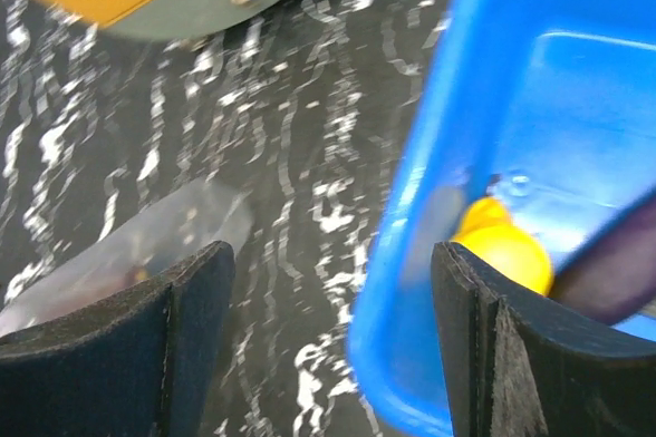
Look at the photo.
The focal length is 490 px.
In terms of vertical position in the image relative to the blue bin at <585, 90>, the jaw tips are further down.
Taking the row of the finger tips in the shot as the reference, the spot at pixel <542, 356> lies below it.
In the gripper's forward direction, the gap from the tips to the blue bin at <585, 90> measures 19 cm.
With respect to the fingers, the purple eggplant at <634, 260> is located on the right.
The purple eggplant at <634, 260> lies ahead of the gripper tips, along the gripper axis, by 7 cm.
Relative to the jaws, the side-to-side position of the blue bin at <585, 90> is 18 cm to the right.
